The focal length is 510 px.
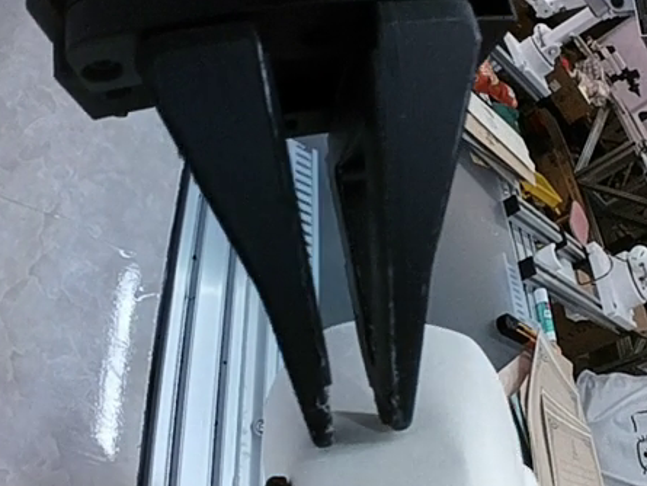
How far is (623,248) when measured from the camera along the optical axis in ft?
10.611

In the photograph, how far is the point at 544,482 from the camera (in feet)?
1.558

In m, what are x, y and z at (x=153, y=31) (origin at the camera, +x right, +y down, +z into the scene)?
(-0.028, -0.036, 0.078)

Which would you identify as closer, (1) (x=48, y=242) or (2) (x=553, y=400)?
(1) (x=48, y=242)

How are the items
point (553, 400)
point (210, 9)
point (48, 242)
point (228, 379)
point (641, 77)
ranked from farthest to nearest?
1. point (641, 77)
2. point (553, 400)
3. point (228, 379)
4. point (48, 242)
5. point (210, 9)

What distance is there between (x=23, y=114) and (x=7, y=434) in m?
0.220

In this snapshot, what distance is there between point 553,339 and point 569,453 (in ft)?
0.564

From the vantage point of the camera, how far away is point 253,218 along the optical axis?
8.5 centimetres

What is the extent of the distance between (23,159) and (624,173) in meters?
3.753

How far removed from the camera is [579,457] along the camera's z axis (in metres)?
0.575

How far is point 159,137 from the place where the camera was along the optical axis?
0.391m

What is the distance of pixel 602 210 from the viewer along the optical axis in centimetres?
333.7

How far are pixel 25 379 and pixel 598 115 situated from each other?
3828 millimetres

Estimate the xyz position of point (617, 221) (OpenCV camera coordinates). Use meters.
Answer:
(2.105, -0.147, 3.279)

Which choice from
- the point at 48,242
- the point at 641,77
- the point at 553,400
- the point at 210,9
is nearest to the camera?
the point at 210,9

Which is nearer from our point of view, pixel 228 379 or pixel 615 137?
pixel 228 379

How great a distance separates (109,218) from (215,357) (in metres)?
0.120

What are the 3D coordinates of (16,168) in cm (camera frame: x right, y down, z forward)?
(-20.3, -5.0, 29.8)

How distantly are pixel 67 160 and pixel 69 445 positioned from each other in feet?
0.633

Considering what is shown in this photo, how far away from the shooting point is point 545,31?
1.212 metres

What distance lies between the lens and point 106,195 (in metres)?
0.338

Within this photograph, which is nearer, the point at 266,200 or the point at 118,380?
the point at 266,200

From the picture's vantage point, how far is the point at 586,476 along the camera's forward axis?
0.565 meters
